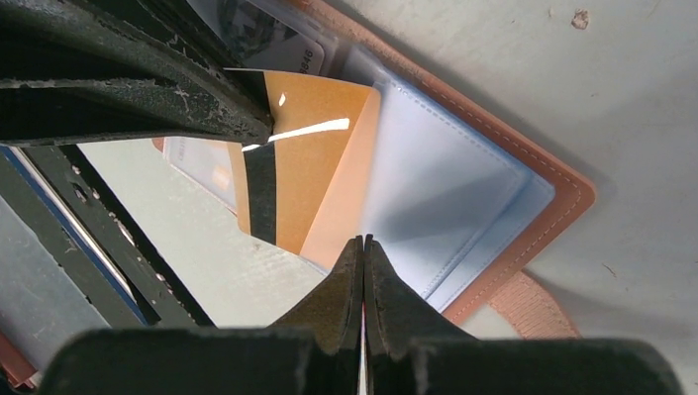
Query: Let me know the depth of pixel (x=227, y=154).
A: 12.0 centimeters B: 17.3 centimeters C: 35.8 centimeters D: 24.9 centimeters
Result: B: 17.3 centimeters
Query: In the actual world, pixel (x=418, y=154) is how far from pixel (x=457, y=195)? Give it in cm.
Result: 1.8 centimeters
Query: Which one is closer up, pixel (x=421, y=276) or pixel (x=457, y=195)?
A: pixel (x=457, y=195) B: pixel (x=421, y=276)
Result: A: pixel (x=457, y=195)
